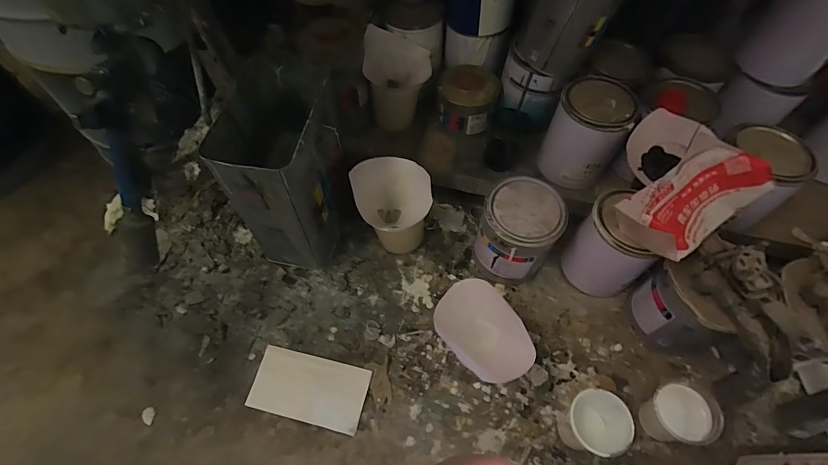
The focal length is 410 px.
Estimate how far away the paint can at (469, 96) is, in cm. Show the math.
Opposite edges: (469, 64), (469, 135)
Actual size ≈ 11.9 cm
Apparent size = 135 - 64 = 71 px
Depth = focal length · actual size / apparent size = 410 · 11.9 / 71 = 68.7 cm
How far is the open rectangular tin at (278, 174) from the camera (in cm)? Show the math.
Opposite edges: (278, 53), (278, 262)
Actual size ≈ 29.7 cm
Apparent size = 262 - 53 = 209 px
Depth = focal length · actual size / apparent size = 410 · 29.7 / 209 = 58.3 cm
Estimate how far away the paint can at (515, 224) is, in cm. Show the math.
Opposite edges: (518, 176), (518, 284)
Actual size ≈ 15.7 cm
Apparent size = 284 - 176 = 108 px
Depth = focal length · actual size / apparent size = 410 · 15.7 / 108 = 59.6 cm
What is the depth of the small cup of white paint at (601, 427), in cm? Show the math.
Opposite edges: (557, 422), (634, 423)
Actual size ≈ 9.3 cm
Apparent size = √((634 - 557)² + (423 - 422)²) = 77 px
Depth = focal length · actual size / apparent size = 410 · 9.3 / 77 = 49.5 cm
